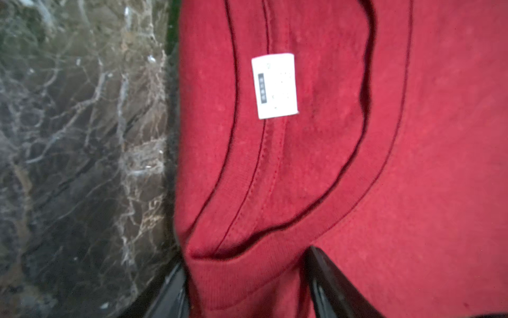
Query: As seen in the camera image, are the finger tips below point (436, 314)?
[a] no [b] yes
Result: a
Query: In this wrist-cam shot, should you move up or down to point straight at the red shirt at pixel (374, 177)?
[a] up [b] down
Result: a
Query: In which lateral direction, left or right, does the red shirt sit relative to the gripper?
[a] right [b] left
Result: a
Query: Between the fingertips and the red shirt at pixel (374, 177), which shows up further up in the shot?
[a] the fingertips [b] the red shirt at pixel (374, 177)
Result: b
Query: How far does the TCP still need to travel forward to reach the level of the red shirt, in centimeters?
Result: 1.5 centimetres
